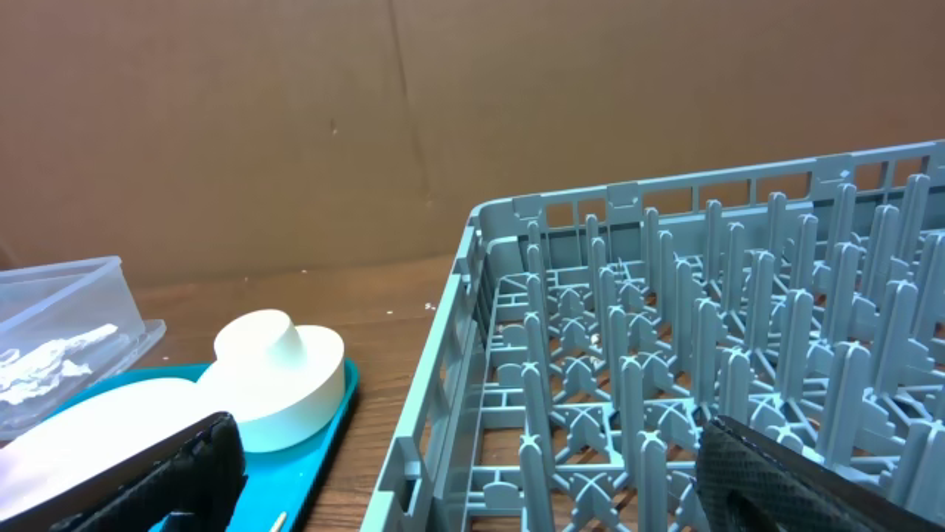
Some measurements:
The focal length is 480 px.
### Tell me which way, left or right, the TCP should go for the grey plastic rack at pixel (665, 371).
right

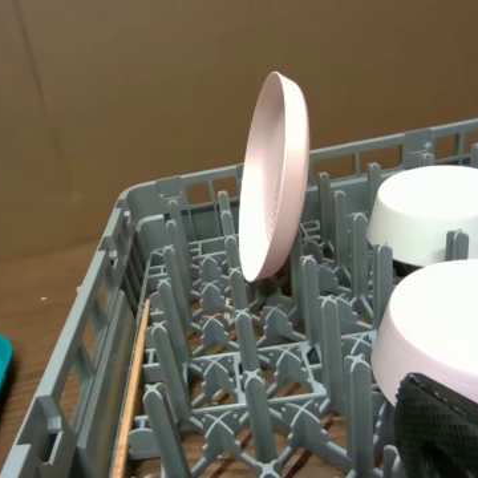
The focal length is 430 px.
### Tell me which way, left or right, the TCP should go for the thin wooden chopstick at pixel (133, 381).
left

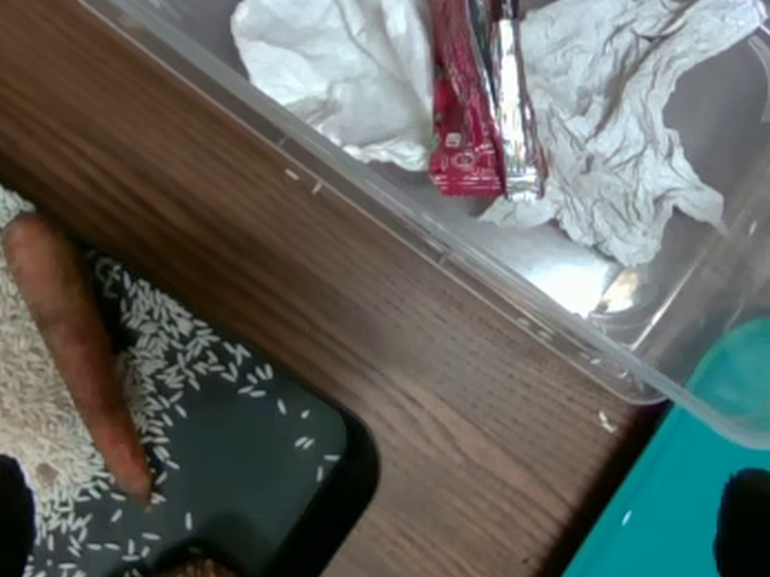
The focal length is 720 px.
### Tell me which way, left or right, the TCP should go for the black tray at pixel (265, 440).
left

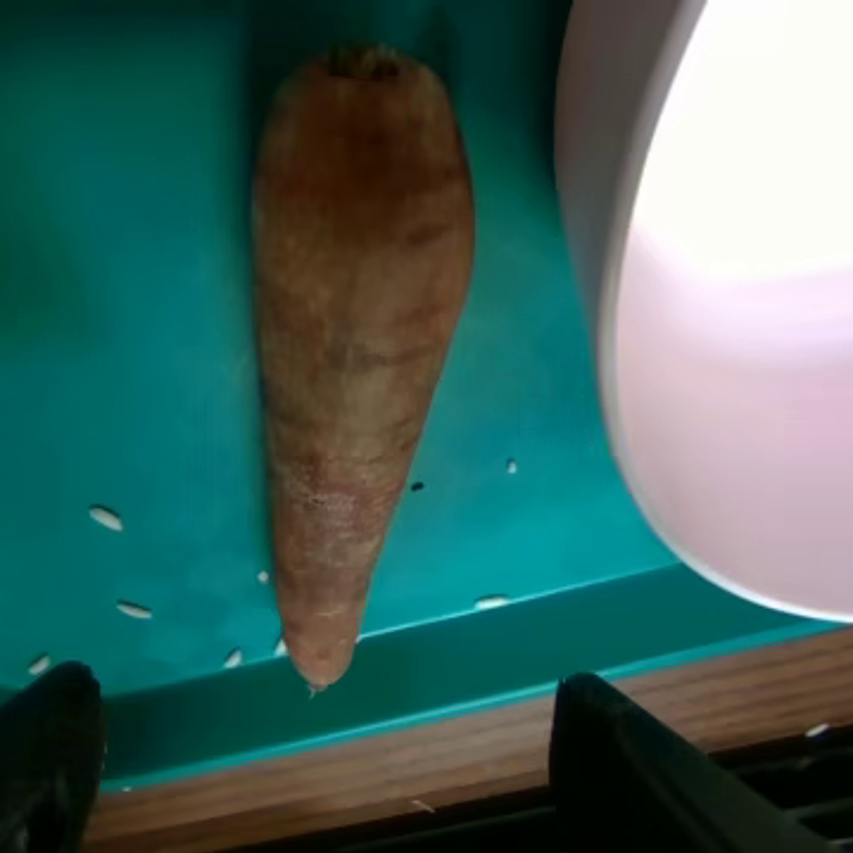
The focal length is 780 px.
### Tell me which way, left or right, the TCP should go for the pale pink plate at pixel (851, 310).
right

